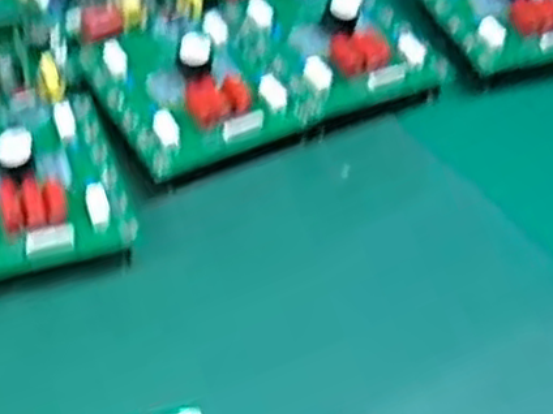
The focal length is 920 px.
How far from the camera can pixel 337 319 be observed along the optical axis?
575 mm

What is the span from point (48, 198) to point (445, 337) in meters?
0.253

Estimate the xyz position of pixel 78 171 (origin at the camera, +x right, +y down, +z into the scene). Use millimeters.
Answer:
(-125, -23, 573)

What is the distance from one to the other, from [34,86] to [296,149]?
185 mm

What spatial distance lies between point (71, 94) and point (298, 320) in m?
0.219

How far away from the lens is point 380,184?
2.073 feet

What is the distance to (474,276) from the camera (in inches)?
23.44

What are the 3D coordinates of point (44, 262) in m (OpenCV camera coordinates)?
(-0.136, 0.033, 0.532)

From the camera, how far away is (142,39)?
65.9 centimetres

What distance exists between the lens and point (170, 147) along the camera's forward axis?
0.592 metres

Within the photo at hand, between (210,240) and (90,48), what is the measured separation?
170mm

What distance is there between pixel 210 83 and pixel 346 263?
15.1 cm

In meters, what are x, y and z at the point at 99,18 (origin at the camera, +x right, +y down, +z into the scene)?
(-0.127, -0.136, 0.656)

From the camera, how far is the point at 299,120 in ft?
2.069

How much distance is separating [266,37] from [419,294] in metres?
0.225

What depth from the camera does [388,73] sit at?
661 millimetres

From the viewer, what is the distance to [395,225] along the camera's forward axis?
608mm

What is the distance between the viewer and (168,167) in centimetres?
59.0
